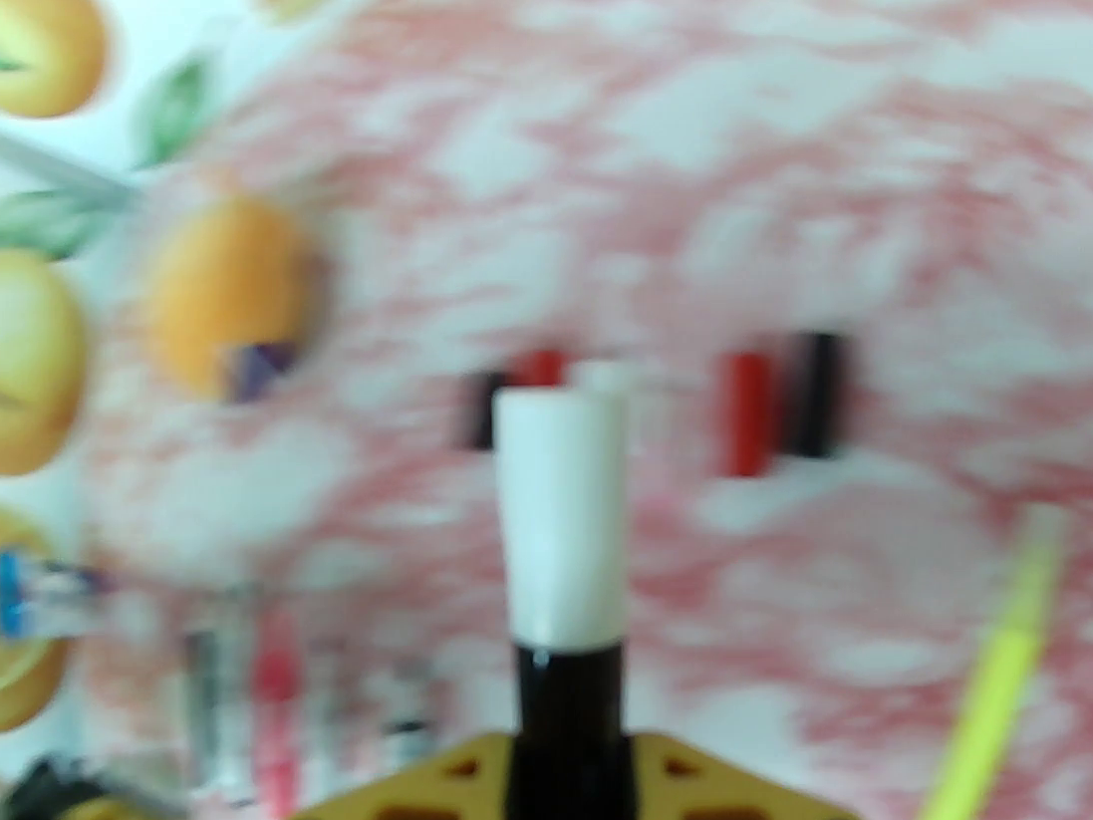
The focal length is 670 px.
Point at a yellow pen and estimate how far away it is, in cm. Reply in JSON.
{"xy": [993, 698], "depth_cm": 14.1}
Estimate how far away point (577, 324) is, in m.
0.251
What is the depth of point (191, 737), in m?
0.360
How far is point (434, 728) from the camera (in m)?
0.252
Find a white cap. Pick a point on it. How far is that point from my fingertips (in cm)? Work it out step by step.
Where the fingertips would meet: at (591, 771), depth ≈ 9.0 cm
White cap: at (559, 439), depth ≈ 7.9 cm
Forward = object depth − fingertip depth = 7.9 − 9.0 = -1.1 cm
Right of the fingertips ≈ -0.4 cm
Down from the fingertips ≈ -4.9 cm
Distance = √(forward² + right² + down²) = √((-1.1)² + (-0.4)² + (-4.9)²) = 5.0 cm
